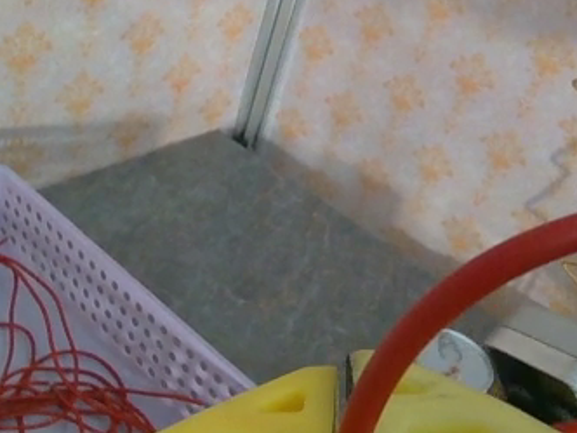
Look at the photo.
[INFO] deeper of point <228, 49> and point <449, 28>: point <228, 49>
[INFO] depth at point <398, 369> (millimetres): 71
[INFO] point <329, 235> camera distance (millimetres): 815
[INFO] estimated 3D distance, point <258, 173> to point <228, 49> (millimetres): 163
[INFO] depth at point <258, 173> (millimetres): 883
